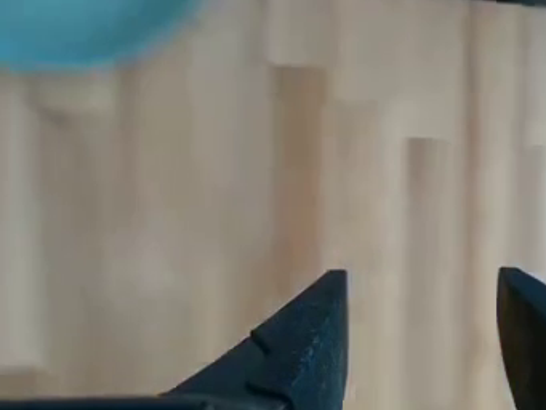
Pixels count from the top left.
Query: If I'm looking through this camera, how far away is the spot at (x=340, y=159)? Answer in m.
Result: Roughly 0.340 metres.
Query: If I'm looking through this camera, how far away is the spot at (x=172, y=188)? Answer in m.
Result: Roughly 0.325 metres.
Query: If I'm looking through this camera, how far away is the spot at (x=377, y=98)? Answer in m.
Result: Roughly 0.339 metres.
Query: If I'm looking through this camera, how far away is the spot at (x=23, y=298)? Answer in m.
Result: Roughly 0.320 metres.
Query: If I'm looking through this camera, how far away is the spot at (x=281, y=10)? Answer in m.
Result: Roughly 0.322 metres.
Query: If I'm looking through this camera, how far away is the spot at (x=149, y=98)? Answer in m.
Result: Roughly 0.317 metres.
